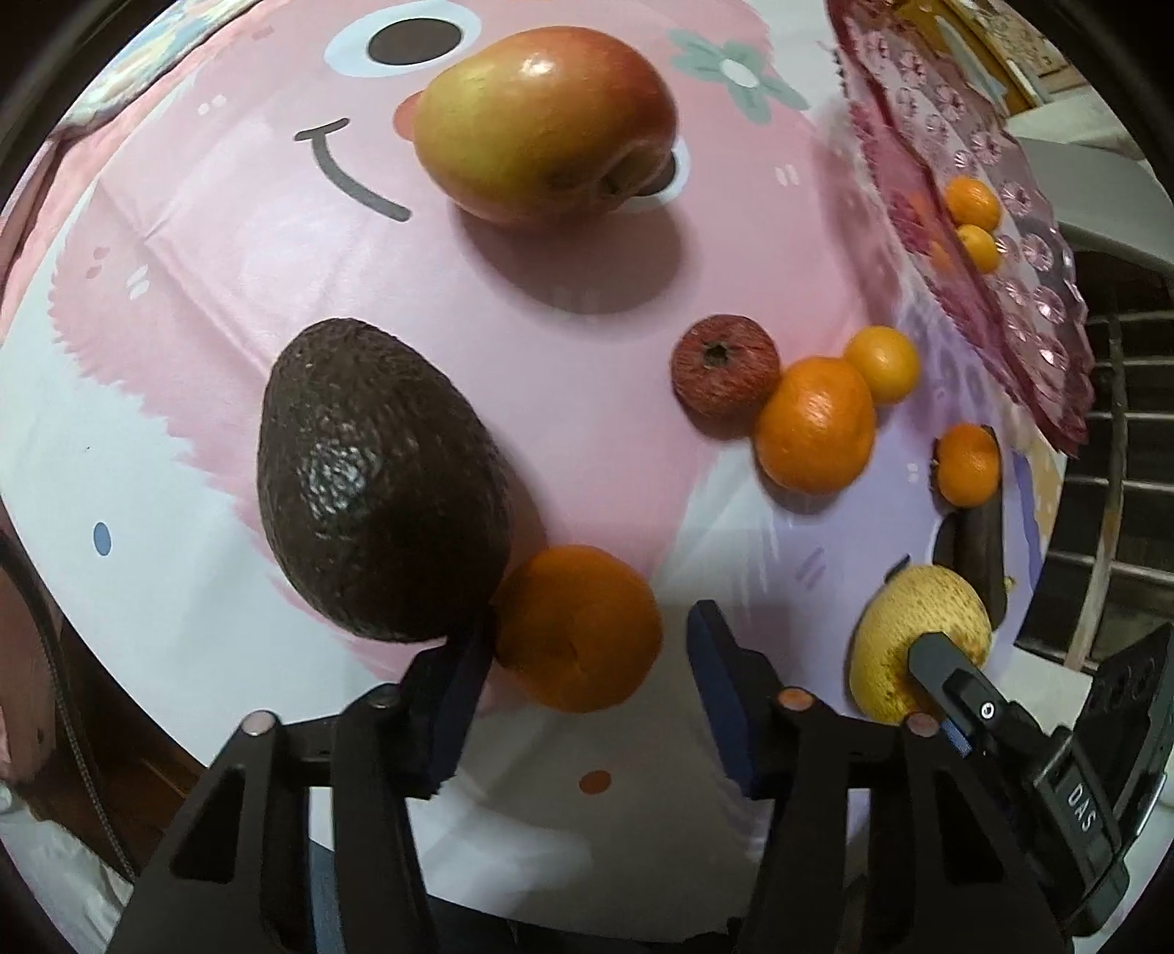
Q: If a grasp were aimed at the exact centre of this view, on which side of the dark avocado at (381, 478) would the gripper close, left or right?
A: right
Q: To wedge a folded napkin into the gap between the dark avocado and the orange at (577, 614), which side of the dark avocado should it go against, from the camera's view: right or left?
A: right
Q: Does the wrinkled red fruit at (723, 362) fall short of being as far from the camera as the dark avocado?
A: no
Q: To crop the orange at (577, 614) out of the photo while keeping the wrinkled red fruit at (723, 362), which edge should you trim from: top or bottom?
A: bottom
Q: In image coordinates where y increases downward, which object has the smaller y value: the orange at (577, 614) or the wrinkled red fruit at (723, 362)?
A: the wrinkled red fruit
